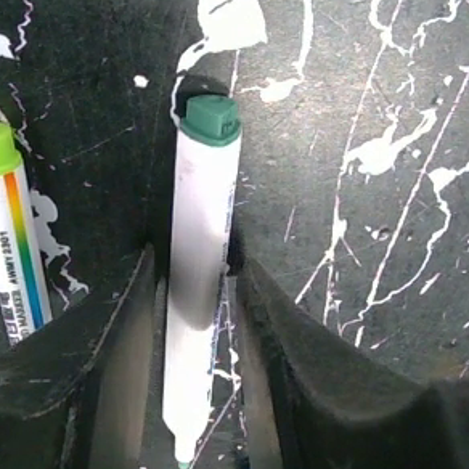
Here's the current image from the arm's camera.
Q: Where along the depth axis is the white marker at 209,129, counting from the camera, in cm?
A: 12.5 centimetres
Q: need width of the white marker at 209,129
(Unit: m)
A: 0.011 metres
